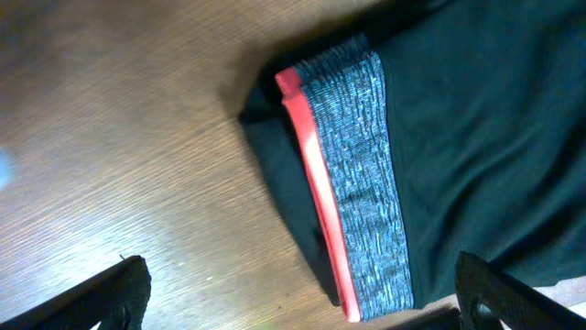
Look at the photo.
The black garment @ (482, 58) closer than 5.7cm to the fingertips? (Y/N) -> N
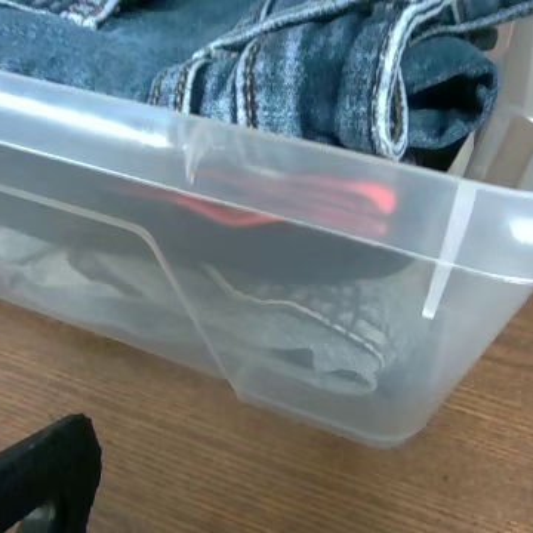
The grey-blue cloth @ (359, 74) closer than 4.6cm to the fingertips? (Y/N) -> N
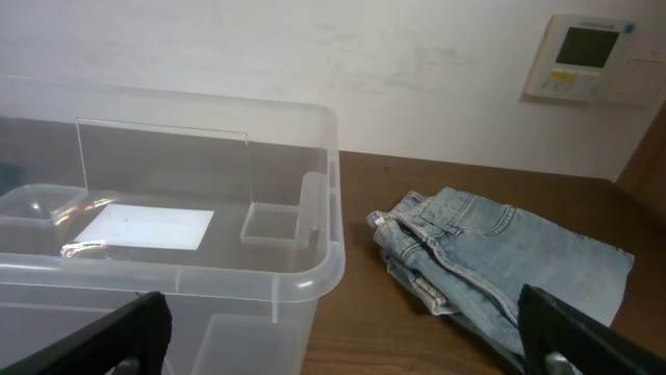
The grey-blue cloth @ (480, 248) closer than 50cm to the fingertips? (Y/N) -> Y
